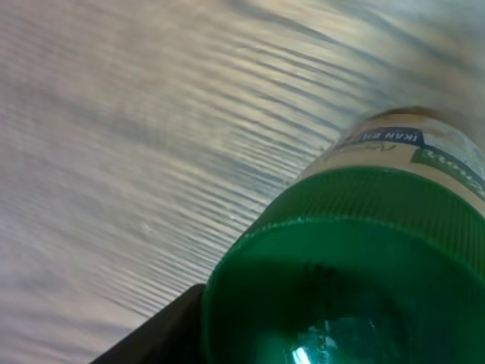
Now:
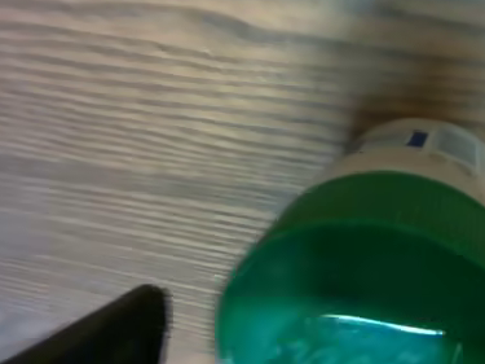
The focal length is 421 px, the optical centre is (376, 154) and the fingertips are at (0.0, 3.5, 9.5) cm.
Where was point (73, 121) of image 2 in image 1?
[42, 42]
